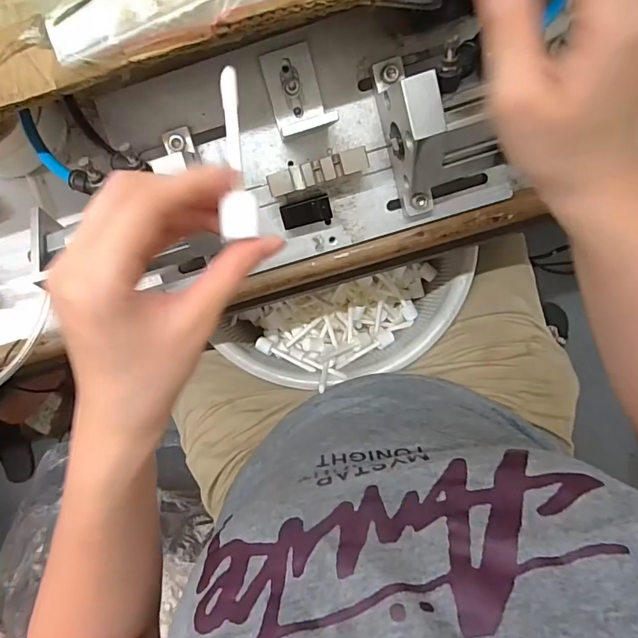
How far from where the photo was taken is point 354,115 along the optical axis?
321 millimetres

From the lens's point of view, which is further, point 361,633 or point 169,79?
point 169,79

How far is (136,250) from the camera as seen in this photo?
16.9cm

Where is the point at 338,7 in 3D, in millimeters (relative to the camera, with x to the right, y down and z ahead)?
(10, -167, 227)

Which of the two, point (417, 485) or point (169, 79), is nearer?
point (417, 485)

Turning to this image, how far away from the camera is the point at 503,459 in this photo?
25.7cm

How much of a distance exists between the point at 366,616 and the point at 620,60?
24.5cm

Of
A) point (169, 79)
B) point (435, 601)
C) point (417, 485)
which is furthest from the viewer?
point (169, 79)

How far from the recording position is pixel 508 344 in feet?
1.68

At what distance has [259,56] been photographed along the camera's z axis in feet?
0.97

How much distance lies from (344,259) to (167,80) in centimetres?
18.9

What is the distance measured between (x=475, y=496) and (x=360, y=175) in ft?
0.73

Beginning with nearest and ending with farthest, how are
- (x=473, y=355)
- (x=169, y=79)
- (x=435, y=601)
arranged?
(x=435, y=601), (x=169, y=79), (x=473, y=355)

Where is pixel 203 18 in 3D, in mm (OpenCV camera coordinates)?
(-59, -152, 207)

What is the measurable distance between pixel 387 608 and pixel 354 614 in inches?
0.63

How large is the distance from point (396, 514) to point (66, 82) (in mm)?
288

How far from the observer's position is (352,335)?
0.56 m

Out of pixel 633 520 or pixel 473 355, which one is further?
pixel 473 355

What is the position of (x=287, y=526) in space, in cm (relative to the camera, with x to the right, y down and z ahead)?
(-1.8, 10.8, 24.7)

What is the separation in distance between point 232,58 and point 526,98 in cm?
19.9

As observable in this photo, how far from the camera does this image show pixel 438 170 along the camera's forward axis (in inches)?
11.66

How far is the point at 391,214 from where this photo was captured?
13.73 inches

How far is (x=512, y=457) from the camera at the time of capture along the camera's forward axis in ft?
0.84
